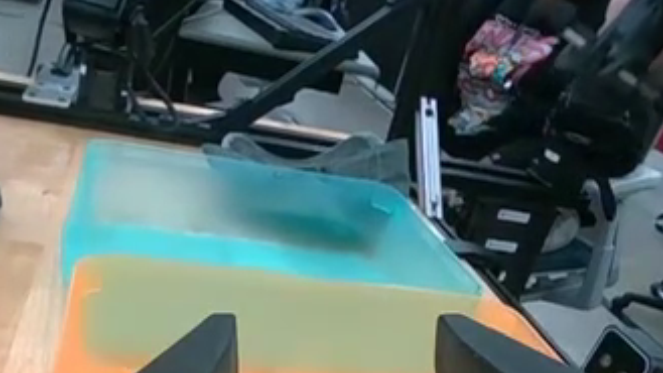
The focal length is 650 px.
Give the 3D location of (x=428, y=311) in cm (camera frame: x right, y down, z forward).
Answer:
(5.8, 7.6, 39.8)

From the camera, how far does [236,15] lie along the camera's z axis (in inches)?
53.61

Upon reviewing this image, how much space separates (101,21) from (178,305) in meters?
0.439

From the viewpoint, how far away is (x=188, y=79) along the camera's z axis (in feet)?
3.792

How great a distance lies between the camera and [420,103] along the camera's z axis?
800 millimetres

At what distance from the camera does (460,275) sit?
0.431 m

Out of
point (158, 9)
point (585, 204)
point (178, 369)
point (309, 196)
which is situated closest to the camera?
point (178, 369)

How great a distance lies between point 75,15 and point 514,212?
0.602m

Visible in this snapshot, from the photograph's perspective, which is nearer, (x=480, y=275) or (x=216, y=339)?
(x=216, y=339)

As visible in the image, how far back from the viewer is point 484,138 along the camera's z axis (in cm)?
94.4

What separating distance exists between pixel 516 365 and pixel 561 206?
0.888 meters

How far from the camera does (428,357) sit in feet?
1.345

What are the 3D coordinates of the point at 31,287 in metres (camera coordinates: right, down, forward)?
(-0.195, 0.065, 0.403)

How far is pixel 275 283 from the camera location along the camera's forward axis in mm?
365

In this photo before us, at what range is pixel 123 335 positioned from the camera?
13.87 inches

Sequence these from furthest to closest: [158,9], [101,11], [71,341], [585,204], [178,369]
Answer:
[158,9] > [585,204] > [101,11] > [71,341] > [178,369]

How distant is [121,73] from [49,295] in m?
0.392

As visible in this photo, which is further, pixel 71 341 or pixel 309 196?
pixel 309 196

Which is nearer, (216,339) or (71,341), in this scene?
(216,339)

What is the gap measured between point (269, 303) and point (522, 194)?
0.600 meters

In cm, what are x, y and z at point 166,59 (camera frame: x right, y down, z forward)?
(-28.5, -21.7, 110.7)

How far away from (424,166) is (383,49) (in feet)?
0.572

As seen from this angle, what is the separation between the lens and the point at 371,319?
0.391 metres
